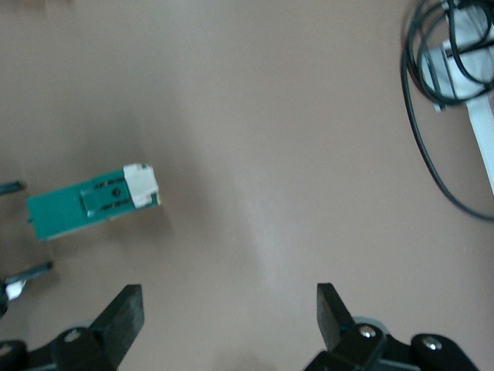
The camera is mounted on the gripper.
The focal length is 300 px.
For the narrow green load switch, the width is 1.7 inches.
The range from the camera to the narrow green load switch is 11.6 inches.
